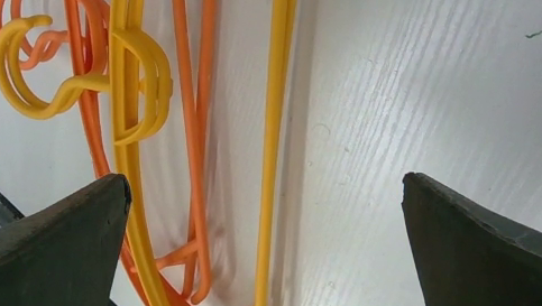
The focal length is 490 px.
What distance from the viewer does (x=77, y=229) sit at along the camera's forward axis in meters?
0.11

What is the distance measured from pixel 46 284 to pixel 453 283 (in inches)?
3.42

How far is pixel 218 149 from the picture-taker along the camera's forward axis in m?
0.29

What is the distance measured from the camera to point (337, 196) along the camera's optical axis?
249 mm

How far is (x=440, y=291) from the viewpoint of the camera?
0.395ft

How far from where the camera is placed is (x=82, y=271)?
0.11 meters

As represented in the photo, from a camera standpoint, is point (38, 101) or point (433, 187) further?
point (38, 101)

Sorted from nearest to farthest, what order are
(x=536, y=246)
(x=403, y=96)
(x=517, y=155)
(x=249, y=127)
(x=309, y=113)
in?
(x=536, y=246)
(x=517, y=155)
(x=403, y=96)
(x=309, y=113)
(x=249, y=127)

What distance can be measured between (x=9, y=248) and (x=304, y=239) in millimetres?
194

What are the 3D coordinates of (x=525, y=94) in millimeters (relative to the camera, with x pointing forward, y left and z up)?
(186, -98, 23)

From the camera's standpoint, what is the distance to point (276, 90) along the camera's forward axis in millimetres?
236

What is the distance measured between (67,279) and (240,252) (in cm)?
19.9

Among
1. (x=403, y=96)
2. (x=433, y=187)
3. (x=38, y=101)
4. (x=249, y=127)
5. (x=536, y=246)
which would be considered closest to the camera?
(x=536, y=246)

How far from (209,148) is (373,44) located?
0.12 m

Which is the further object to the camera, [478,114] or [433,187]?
[478,114]

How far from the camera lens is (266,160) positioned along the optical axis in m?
0.25

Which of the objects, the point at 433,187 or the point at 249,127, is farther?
the point at 249,127

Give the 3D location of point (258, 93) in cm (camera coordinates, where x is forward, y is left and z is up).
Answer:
(26.0, 0.7, 3.2)

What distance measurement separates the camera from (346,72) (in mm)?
227

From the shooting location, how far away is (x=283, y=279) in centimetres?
28.6

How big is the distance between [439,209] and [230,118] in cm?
17.3

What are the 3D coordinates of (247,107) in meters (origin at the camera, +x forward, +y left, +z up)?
(0.268, 0.013, 0.026)

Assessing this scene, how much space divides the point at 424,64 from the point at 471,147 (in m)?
0.04
